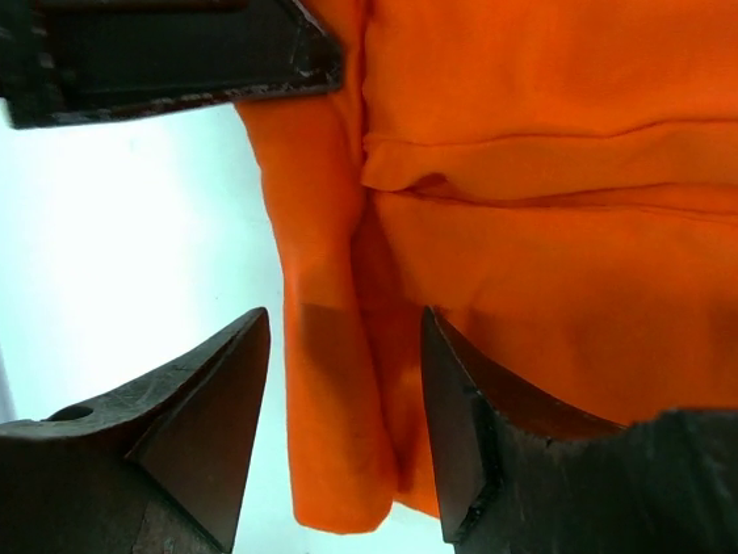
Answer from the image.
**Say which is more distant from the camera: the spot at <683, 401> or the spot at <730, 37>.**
spot at <683, 401>

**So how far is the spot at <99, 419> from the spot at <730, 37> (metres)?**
0.129

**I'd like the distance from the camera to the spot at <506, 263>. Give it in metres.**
0.139

